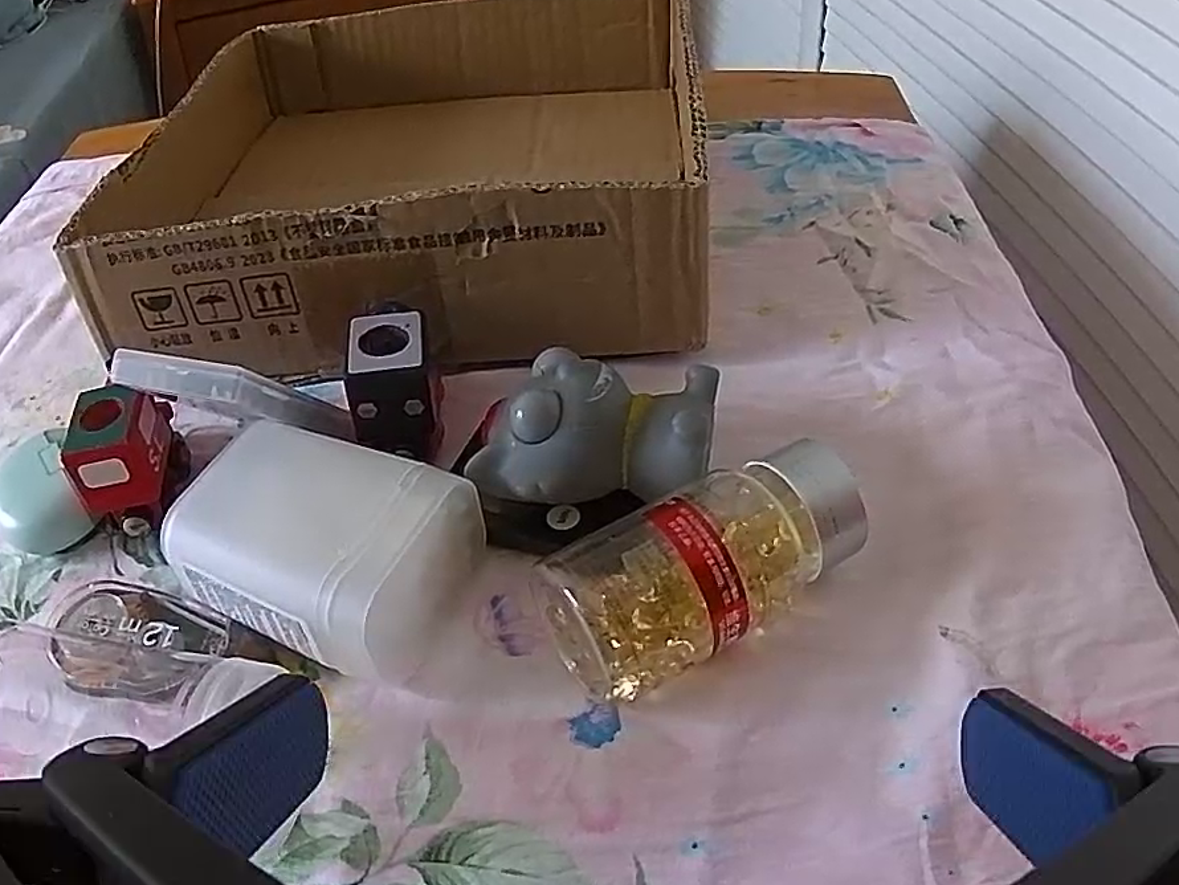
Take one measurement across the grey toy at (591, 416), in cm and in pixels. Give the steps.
Real span ≈ 4.4 cm
Opposite edges: (581, 504), (598, 362)
Span in the image = sqrt((598 - 581)^2 + (504 - 362)^2) = 143 px
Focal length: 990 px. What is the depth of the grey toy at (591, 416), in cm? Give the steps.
Depth = focal length * real span / span in the image = 990 * 4.4 / 143 = 30.5 cm
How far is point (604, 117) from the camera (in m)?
0.512
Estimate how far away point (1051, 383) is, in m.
0.361
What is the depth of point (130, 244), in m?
0.326
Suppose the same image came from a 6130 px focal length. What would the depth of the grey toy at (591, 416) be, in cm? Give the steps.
Depth = focal length * real span / span in the image = 6130 * 4.4 / 143 = 188.6 cm
